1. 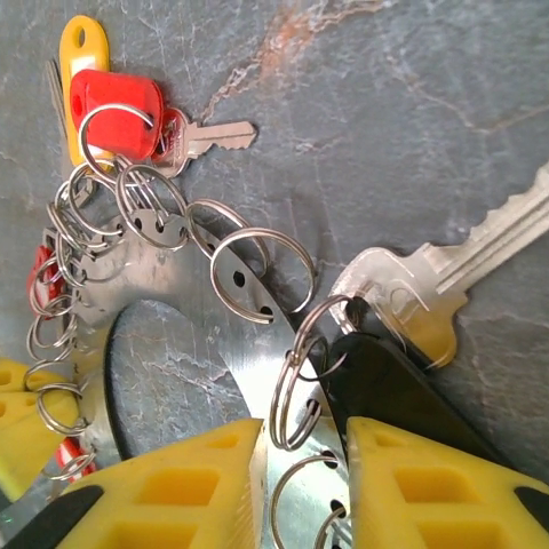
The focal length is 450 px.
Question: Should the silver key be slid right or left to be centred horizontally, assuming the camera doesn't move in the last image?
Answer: Left

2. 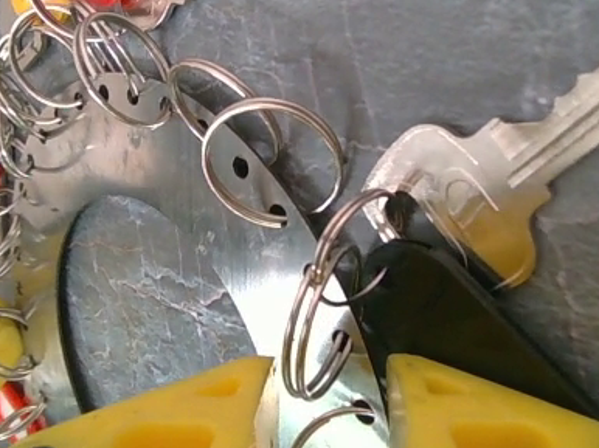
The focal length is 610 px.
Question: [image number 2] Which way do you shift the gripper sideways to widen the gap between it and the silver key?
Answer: Left

